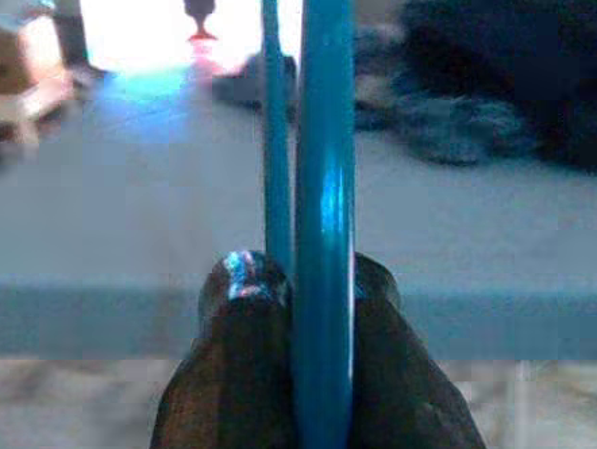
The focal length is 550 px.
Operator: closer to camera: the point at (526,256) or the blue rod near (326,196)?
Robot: The blue rod near (326,196)
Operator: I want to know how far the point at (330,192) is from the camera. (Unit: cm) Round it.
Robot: 6 centimetres
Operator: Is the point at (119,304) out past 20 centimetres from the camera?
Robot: Yes
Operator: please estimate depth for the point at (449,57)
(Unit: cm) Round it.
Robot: 44 centimetres
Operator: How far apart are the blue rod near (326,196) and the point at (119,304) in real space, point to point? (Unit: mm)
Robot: 216 millimetres
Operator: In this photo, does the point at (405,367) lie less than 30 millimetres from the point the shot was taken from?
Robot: No
